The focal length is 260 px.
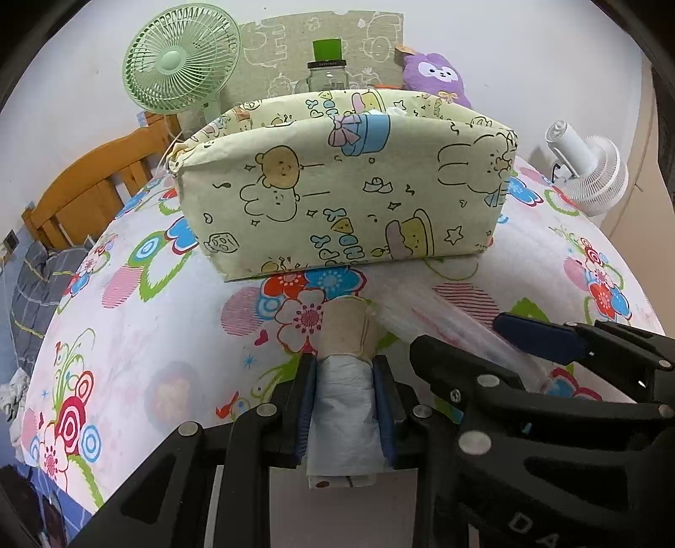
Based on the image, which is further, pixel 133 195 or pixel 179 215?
pixel 133 195

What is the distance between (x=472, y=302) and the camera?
5.97 inches

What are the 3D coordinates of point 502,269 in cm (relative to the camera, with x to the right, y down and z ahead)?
(12.3, -1.9, 16.8)

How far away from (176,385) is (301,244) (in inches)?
4.58

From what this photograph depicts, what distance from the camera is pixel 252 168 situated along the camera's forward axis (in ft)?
0.356

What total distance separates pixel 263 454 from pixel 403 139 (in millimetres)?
137

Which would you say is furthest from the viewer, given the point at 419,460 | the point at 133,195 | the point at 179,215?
the point at 133,195

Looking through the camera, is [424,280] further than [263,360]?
Yes

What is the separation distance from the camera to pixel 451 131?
0.101 m

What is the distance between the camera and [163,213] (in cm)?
26.5

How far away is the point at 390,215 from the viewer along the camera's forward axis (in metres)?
0.142

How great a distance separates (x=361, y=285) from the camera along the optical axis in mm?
167

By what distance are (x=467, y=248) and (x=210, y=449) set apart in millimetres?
183

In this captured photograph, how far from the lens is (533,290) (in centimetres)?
15.4

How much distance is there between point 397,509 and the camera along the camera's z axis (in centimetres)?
8.4

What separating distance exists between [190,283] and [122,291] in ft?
0.294

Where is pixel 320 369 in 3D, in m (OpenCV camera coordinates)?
(-0.009, 0.034, 0.113)

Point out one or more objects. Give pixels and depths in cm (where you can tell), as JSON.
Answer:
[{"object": "black lid", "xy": [327, 64]}, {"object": "green desk fan", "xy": [181, 63]}, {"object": "tan cardboard core", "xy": [343, 328], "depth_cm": 12.3}]
